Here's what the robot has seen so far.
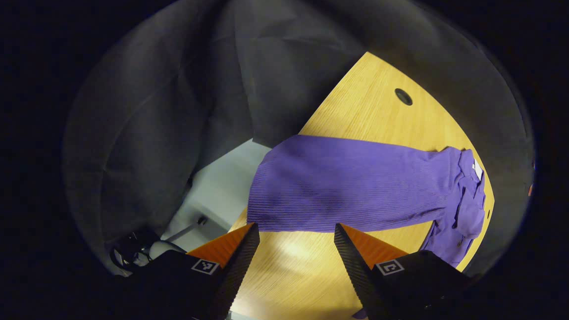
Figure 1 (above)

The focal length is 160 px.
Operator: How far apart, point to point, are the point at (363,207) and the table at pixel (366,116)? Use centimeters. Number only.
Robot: 16.9
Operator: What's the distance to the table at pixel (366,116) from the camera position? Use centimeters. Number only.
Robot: 23.3
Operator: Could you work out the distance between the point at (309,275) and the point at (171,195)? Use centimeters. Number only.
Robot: 62.3
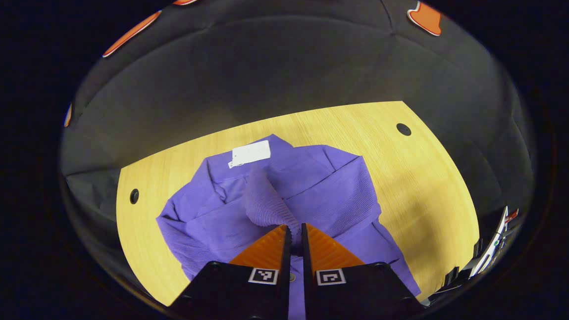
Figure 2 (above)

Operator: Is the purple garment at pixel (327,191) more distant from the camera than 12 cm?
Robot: Yes.
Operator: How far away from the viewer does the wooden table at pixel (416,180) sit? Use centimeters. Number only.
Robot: 27.2
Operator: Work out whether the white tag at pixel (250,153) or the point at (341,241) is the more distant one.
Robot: white tag at pixel (250,153)
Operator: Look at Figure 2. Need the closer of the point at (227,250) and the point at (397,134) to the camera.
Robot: point at (227,250)
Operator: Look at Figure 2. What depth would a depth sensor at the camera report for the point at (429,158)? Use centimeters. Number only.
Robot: 29.6
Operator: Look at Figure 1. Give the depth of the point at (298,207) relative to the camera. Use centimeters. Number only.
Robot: 16.8
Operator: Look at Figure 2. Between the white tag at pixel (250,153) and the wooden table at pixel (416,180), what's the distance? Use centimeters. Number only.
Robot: 39.6
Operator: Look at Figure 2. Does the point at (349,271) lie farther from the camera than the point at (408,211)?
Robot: No.
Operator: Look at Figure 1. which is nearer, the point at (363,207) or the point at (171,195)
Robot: point at (363,207)
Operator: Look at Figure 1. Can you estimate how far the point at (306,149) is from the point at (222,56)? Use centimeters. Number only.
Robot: 47.4
